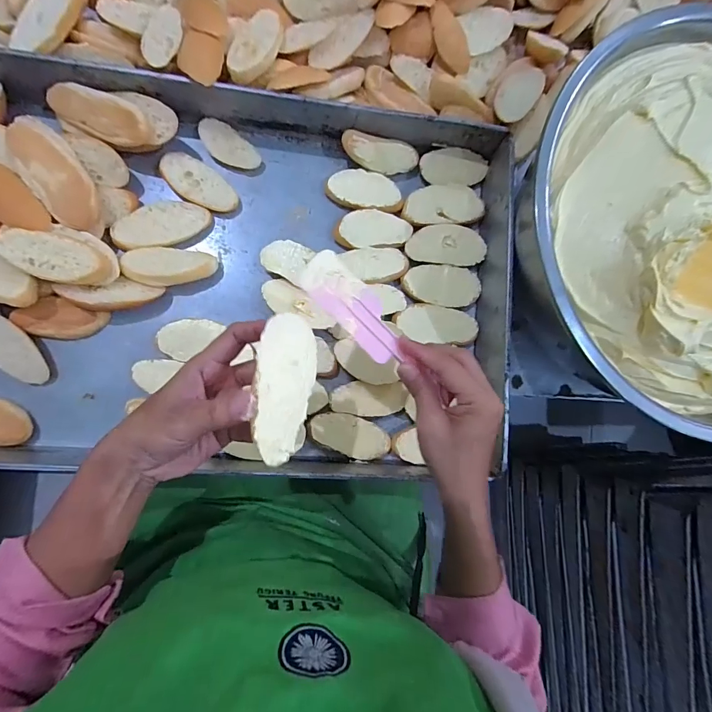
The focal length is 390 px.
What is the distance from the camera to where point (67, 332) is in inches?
15.37

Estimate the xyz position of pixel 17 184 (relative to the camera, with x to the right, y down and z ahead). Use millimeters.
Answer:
(-309, -156, 354)

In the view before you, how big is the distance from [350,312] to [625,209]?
242 mm

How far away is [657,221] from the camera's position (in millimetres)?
303

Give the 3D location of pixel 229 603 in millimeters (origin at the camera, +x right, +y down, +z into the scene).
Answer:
(-73, 143, 224)

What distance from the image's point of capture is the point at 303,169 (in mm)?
436

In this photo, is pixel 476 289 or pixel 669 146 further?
pixel 476 289

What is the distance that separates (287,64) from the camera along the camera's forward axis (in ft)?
1.309

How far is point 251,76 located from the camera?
383mm

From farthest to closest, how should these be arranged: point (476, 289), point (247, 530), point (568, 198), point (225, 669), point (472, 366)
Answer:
point (476, 289), point (247, 530), point (568, 198), point (472, 366), point (225, 669)

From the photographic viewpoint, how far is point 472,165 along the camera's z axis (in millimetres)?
442

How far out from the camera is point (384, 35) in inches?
16.61

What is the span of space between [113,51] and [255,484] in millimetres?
464

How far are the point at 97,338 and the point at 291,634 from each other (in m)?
0.339

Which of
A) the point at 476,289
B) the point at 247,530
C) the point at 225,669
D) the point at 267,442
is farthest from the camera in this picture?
the point at 476,289

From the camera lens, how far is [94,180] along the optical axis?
39.2 cm

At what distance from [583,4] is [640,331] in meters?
0.405

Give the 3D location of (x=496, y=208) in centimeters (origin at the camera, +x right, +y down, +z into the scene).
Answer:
(15.3, -16.0, 42.0)

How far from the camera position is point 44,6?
1.189 feet

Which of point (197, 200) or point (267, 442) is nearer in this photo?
point (267, 442)

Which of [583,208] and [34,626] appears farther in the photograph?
[583,208]

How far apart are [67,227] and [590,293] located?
1.581ft

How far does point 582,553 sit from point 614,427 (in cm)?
62.8
